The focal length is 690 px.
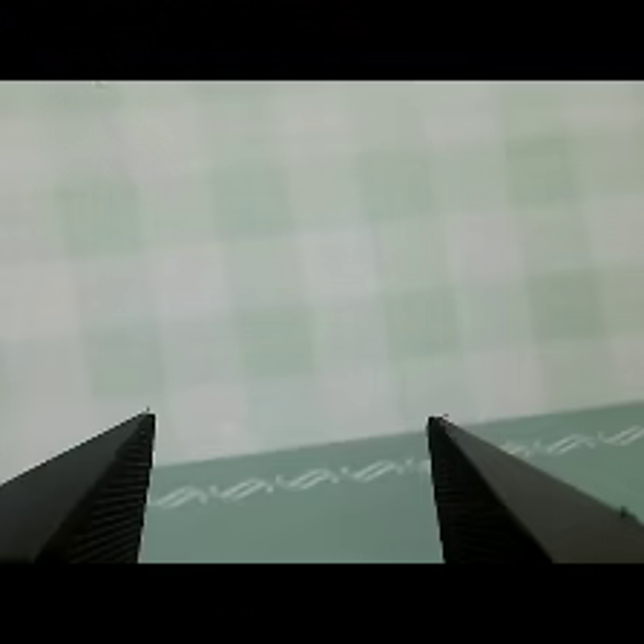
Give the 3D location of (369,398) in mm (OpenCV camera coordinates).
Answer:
(36, 34, 361)

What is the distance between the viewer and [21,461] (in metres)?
0.351

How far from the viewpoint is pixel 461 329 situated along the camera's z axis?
1.196ft

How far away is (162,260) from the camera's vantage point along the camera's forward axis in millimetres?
354

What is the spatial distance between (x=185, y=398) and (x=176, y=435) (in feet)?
0.065

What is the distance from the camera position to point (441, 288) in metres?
0.363

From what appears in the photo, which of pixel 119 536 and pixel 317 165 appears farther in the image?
pixel 317 165

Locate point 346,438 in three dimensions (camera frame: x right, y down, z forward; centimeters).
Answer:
(2.4, 5.5, 36.0)

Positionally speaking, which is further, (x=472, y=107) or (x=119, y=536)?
(x=472, y=107)

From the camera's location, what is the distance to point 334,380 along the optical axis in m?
0.360

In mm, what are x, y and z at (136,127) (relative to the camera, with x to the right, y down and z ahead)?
(-83, -105, 352)

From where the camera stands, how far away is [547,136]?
0.367m

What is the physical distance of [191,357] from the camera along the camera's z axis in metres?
0.355

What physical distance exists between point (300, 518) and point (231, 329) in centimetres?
10.5

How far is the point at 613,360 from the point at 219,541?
0.752ft

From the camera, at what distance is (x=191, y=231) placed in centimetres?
35.5

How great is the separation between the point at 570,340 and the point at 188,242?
0.683 ft

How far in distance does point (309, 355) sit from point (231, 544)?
0.106m

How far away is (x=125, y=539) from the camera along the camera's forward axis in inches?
4.11

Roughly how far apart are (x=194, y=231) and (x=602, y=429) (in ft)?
0.787
